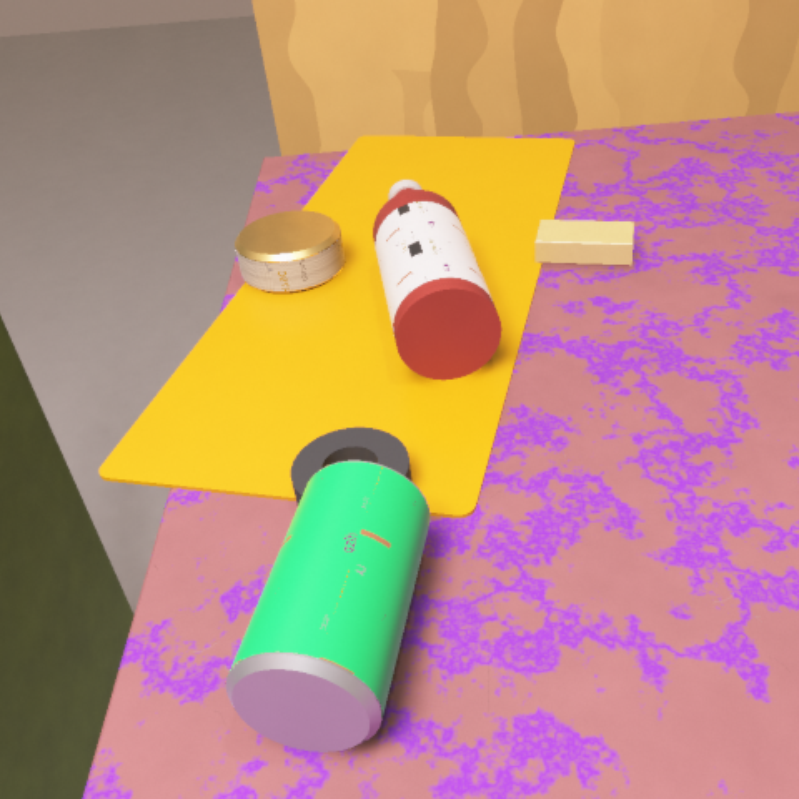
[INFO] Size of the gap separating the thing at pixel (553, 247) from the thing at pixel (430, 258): 5.9 cm
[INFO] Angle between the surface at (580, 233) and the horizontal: 1°
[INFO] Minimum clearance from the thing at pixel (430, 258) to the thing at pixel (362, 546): 14.0 cm
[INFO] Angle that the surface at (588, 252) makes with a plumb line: 1°
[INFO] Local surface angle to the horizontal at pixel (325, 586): 9°
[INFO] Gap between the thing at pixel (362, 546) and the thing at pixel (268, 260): 27.1 cm
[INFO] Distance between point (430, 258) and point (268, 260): 15.8 cm
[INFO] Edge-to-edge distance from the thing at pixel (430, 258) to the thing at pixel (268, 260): 3.0 cm
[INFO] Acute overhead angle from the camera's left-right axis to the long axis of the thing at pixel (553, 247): 13°
